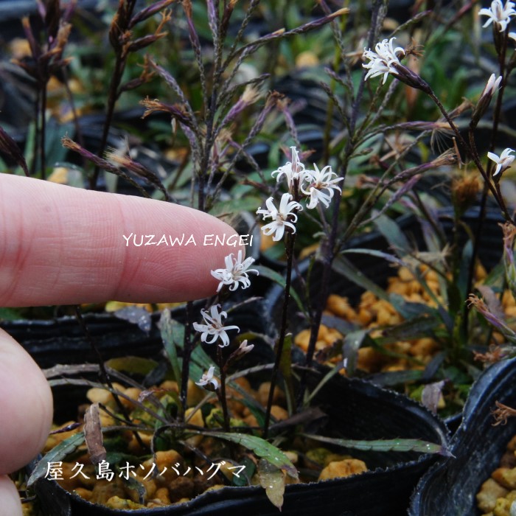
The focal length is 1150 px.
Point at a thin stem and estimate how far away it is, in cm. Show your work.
Position in the image: (281, 332)
Edges: (266, 438), (294, 233)
Size in pixels = √((294 − 266)² + (438 − 233)²) = 207 px
True size ≈ 3.2 cm
Distance = focal length × true size / size in pixels = 1150 × 3.2 / 207 = 17.8 cm
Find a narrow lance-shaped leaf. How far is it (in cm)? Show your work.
Position in the image: (386, 444)
Edges: (304, 434), (450, 452)
Size in pixels = √((450 − 304)² + (452 − 434)²) = 147 px
True size ≈ 2.4 cm
Distance = focal length × true size / size in pixels = 1150 × 2.4 / 147 = 18.8 cm
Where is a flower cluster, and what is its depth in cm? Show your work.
Position in the image: (217, 314)
Edges: (208, 389), (239, 250)
Size in pixels = √((239 − 208)² + (389 − 250)²) = 142 px
True size ≈ 2.1 cm
Distance = focal length × true size / size in pixels = 1150 × 2.1 / 142 = 17.0 cm
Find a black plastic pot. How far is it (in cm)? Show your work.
Position in the image: (321, 496)
Edges: (52, 514), (444, 431)
Size in pixels = √((444 − 52)² + (514 − 431)²) = 401 px
True size ≈ 6.4 cm
Distance = focal length × true size / size in pixels = 1150 × 6.4 / 401 = 18.4 cm
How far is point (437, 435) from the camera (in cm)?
18.8
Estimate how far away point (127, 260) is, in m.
0.173
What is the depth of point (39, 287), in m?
0.171
